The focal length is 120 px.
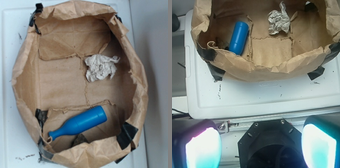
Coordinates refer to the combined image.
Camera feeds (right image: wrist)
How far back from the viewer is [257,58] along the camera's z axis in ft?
0.93

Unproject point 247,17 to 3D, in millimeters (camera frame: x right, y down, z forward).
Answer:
(-22, -169, 291)

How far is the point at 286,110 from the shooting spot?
27.3 centimetres

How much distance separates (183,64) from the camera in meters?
0.29

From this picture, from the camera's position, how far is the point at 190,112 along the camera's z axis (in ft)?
0.92

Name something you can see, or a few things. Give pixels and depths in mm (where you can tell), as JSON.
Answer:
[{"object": "brown paper bag", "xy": [266, 64]}, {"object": "white paper", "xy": [278, 21], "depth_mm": 266}]

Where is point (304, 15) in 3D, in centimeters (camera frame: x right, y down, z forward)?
(12.3, -17.2, 28.0)

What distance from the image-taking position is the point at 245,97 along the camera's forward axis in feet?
0.91

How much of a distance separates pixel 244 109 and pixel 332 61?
24.7 cm

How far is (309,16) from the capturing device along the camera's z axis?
0.28 m

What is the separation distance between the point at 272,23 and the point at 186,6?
0.23 m

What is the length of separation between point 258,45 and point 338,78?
214 mm

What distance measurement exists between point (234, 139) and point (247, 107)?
8.4 cm

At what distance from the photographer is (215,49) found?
0.516 feet

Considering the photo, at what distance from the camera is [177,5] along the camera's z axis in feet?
0.91
